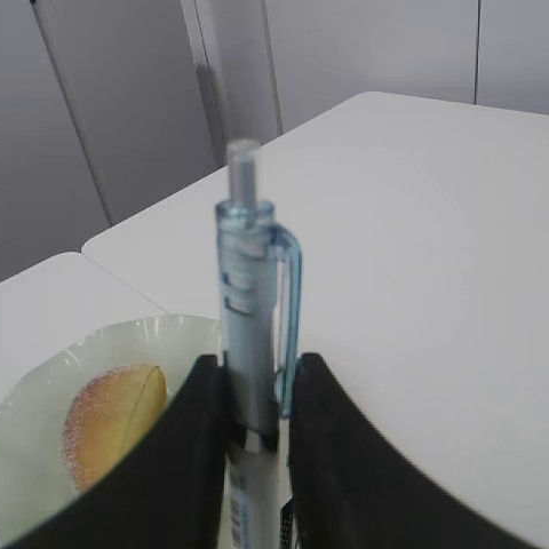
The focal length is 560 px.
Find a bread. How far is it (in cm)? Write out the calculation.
Location: (114, 419)
Edge pixels: (67, 463), (155, 366)
Apparent size = sqrt((155 - 67)^2 + (463 - 366)^2) = 131 px
Real size ≈ 9.7 cm
Distance = focal length * real size / apparent size = 560 * 9.7 / 131 = 41.5 cm
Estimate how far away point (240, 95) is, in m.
1.422
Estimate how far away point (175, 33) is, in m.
1.256
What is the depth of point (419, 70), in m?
1.004
